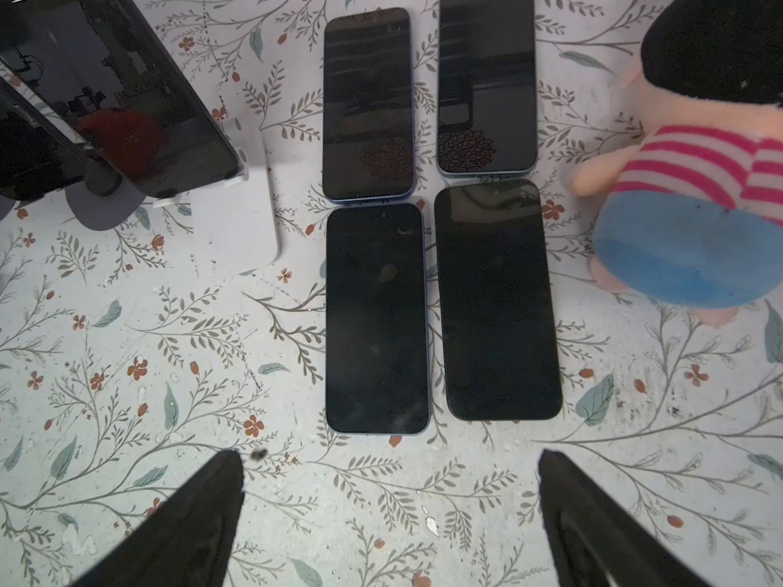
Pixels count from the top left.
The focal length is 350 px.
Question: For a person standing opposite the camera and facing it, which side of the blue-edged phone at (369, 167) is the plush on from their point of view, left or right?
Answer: Left

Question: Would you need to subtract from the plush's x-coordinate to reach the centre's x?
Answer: Yes

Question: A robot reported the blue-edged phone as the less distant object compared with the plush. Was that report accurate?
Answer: No

